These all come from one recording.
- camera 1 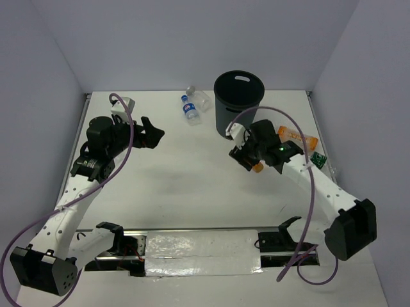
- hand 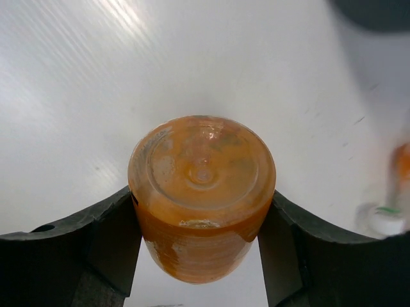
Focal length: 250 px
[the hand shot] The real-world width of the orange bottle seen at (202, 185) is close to 64 millimetres.
